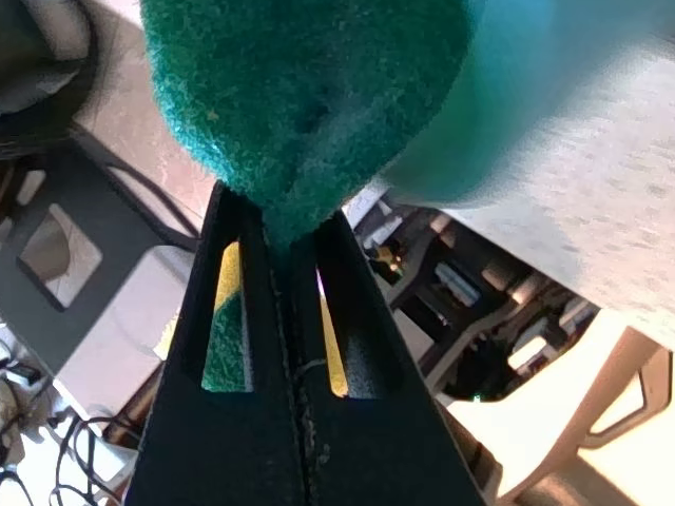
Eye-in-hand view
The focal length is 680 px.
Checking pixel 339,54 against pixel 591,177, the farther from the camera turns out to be pixel 591,177.
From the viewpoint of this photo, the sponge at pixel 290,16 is 10 centimetres away.
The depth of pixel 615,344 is 99 centimetres.
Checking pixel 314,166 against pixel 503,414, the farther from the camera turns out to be pixel 503,414.
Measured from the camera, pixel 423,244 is 108 centimetres away.
